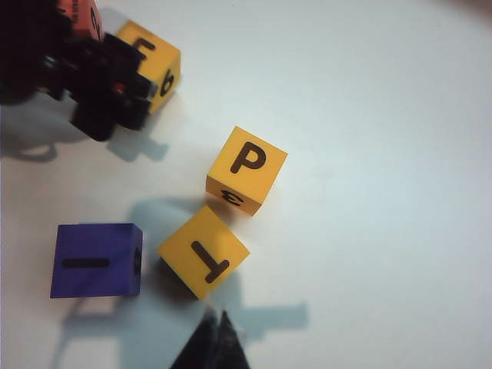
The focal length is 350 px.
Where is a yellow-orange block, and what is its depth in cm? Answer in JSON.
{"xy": [161, 63], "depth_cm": 28.3}
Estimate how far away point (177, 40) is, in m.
0.362
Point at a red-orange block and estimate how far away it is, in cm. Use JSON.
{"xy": [82, 11], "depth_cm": 29.8}
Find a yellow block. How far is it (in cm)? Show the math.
Pixel: (204, 251)
Opposite edges: (181, 227), (226, 278)
Apparent size = sqrt((226 - 181)**2 + (278 - 227)**2) = 68 px
Physical size ~ 5.0 cm
Depth = focal length * physical size / apparent size = 350 * 5.0 / 68 = 25.7 cm
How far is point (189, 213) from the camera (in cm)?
31.5
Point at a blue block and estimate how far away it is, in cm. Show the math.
Pixel: (98, 257)
Opposite edges: (96, 224), (96, 296)
Apparent size = 296 - 224 = 72 px
Physical size ~ 5.0 cm
Depth = focal length * physical size / apparent size = 350 * 5.0 / 72 = 24.3 cm
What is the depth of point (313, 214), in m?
0.332
